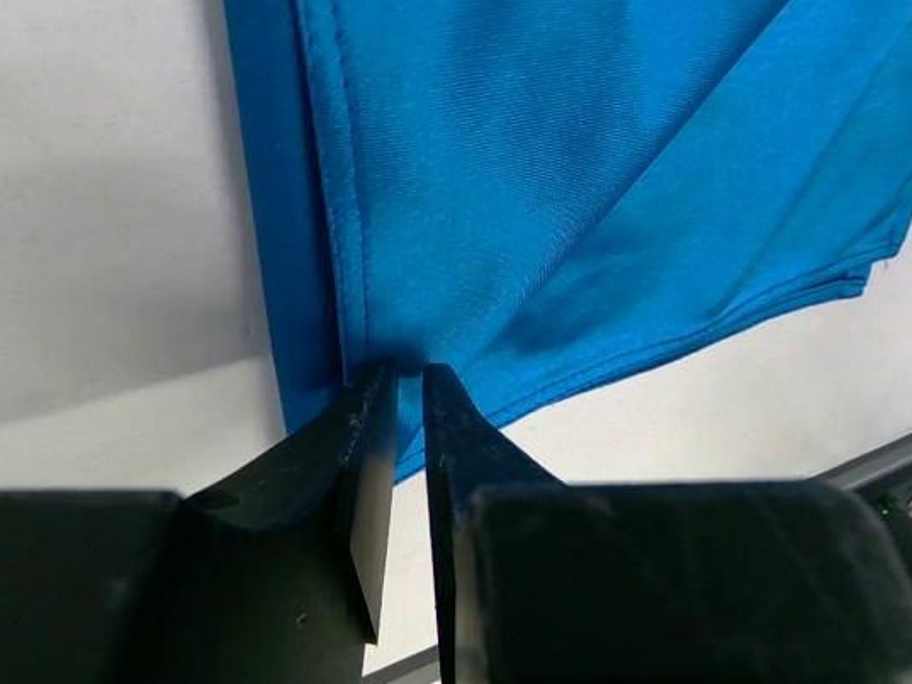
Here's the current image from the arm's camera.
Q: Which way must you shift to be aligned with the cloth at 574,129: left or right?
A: Right.
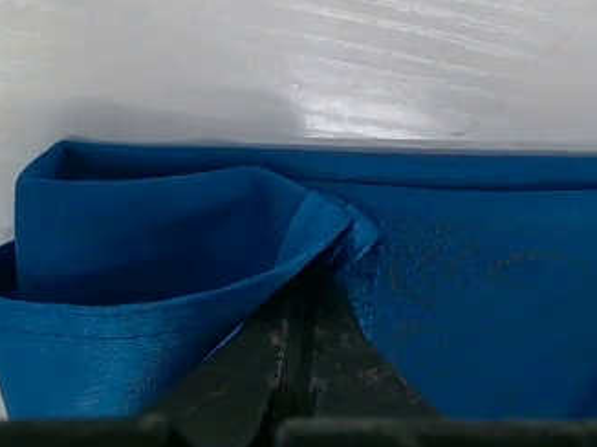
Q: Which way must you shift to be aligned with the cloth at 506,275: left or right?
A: Right.
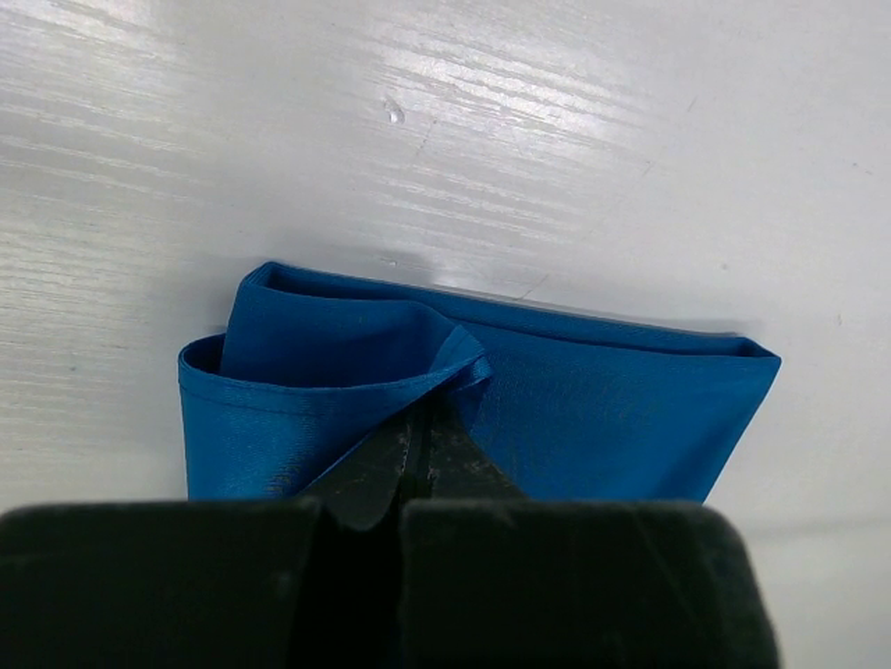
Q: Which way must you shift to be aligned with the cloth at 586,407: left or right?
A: Right.
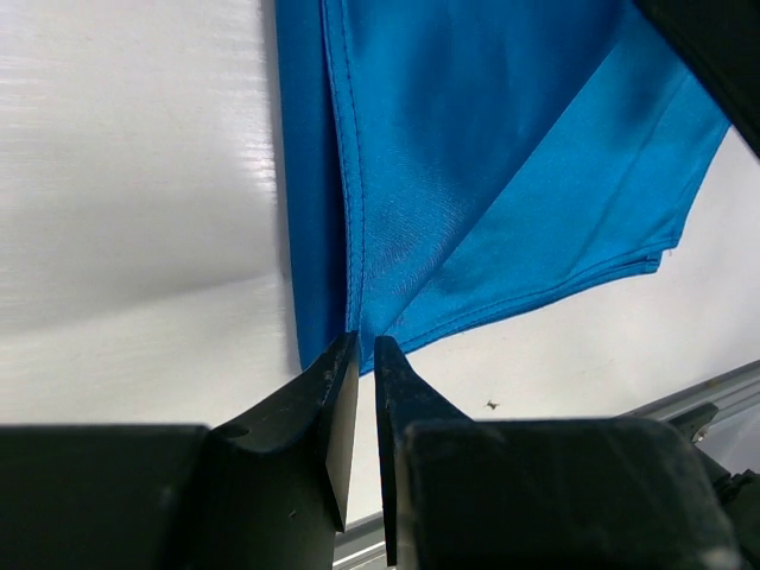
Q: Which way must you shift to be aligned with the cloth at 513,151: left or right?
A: Right.
